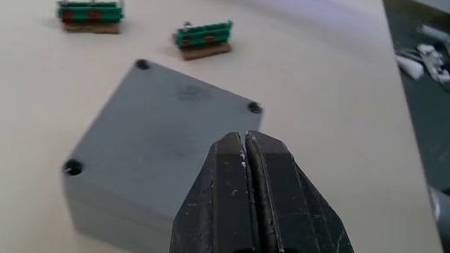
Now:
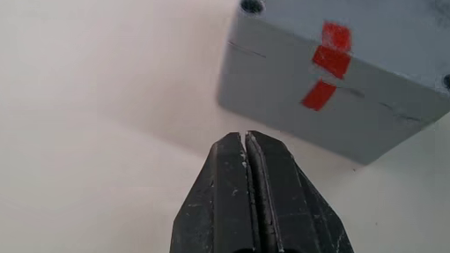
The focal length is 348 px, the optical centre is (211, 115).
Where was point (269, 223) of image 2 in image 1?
on the gripper
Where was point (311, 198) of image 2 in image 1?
on the gripper
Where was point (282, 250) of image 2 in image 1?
on the gripper
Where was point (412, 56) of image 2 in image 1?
hidden
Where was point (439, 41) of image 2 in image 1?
hidden
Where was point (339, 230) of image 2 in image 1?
on the gripper
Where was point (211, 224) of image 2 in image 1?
on the gripper
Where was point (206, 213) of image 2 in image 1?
on the gripper
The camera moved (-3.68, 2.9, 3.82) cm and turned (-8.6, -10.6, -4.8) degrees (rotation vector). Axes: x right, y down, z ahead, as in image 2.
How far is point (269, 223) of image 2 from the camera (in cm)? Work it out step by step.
Match in image 1: it moves with the camera, so can't triangulate
Estimated depth ≈ 6.2 cm
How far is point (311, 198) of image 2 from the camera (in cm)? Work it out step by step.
Match in image 1: it moves with the camera, so can't triangulate
Estimated depth ≈ 6.9 cm
